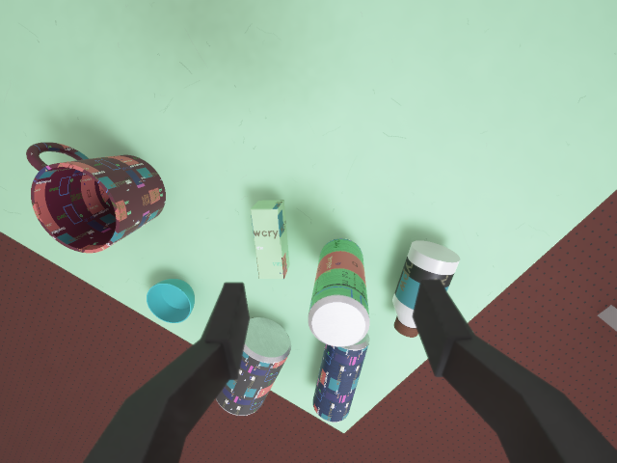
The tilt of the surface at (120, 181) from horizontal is 88 deg.
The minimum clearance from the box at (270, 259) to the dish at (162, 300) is 10.8 centimeters.
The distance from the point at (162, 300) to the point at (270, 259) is 19.2 centimeters.
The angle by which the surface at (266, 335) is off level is 90 deg.
